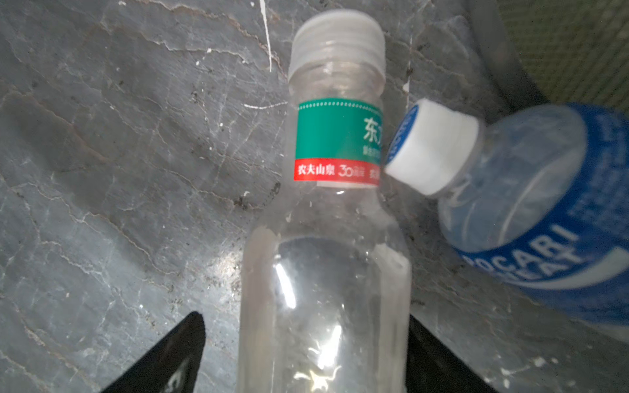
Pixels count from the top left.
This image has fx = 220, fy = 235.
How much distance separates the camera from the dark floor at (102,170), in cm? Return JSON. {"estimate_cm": 14.0}
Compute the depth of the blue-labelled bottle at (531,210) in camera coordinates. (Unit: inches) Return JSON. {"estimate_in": 2.5}
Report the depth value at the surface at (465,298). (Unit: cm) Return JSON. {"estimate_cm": 12.1}
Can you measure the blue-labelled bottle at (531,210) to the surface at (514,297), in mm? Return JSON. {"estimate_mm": 87}
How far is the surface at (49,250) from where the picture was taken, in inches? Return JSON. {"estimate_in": 5.7}
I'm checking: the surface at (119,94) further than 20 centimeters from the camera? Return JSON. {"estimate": false}
